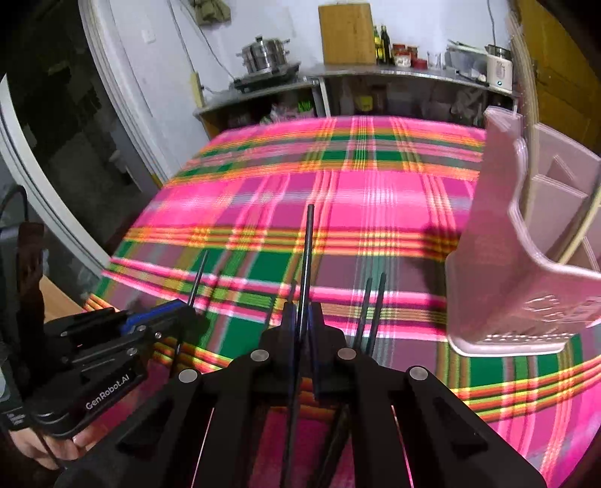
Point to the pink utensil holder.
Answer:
(526, 262)

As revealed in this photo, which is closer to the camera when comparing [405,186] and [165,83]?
[405,186]

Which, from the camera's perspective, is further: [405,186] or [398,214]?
[405,186]

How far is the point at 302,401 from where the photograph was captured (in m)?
0.14

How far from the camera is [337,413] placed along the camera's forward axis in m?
0.13

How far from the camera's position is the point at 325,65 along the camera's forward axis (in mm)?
1066

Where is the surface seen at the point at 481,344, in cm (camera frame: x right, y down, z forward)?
(13.1, 6.6, 11.8)

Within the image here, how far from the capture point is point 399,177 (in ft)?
0.86

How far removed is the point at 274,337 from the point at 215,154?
0.46 m

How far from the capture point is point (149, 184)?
5.327 ft

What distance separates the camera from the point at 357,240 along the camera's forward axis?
0.22m

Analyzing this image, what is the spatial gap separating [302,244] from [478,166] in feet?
0.97

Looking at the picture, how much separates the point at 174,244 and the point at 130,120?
1.12m

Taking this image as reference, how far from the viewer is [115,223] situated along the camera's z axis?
6.160 feet

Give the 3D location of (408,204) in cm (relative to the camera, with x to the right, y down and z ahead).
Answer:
(12.0, -5.3, 23.1)

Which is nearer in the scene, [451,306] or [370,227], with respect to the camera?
[451,306]

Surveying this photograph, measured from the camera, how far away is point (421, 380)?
61mm

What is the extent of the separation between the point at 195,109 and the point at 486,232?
1461 mm
